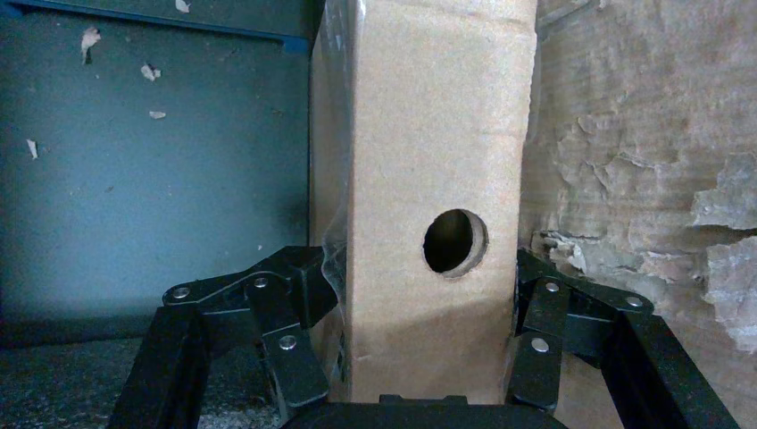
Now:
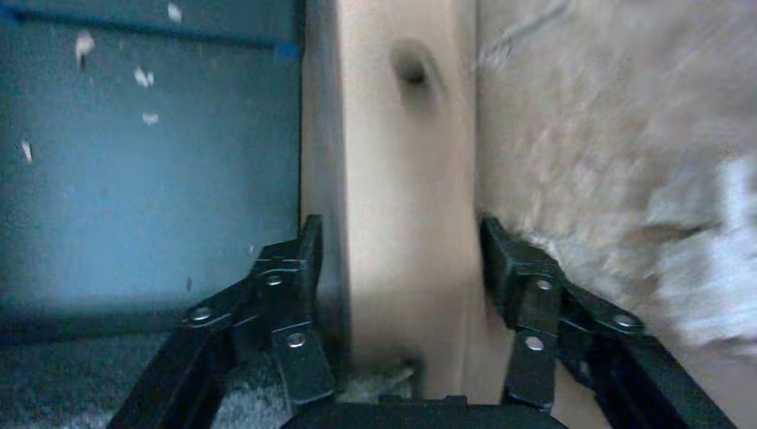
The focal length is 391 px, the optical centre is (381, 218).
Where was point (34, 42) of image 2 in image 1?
[39, 36]
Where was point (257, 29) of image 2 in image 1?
[266, 24]
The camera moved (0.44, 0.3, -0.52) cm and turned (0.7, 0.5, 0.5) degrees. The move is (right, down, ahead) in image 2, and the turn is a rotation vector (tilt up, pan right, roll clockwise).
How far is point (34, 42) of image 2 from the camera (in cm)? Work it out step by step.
Match in image 1: (39, 36)
Lens distortion: small
Without the rotation = (39, 36) rotated by (-0.7, -0.5, -0.5) degrees = (33, 43)
Parallax in x = 33 - 34 = -1 px, too small to triangulate
Estimated depth ~ 19.2 cm
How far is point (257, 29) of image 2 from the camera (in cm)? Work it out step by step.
Match in image 1: (266, 24)
Lens distortion: small
Without the rotation = (266, 24) rotated by (-0.7, -0.5, -0.5) degrees = (261, 30)
Parallax in x = 261 - 257 = 4 px, too small to triangulate
Estimated depth ~ 22.0 cm
